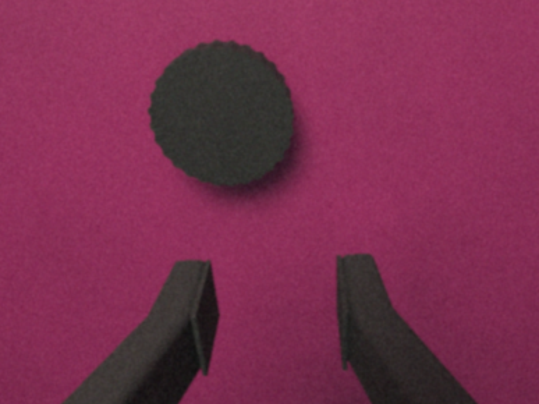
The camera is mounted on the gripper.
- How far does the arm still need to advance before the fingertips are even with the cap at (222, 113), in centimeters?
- 7.6 cm
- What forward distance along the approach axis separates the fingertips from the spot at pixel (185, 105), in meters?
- 0.076 m
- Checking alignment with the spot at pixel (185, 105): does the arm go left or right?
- left
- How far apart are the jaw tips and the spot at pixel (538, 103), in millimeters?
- 150 mm
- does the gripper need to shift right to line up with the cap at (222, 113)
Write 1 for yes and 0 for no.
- 0
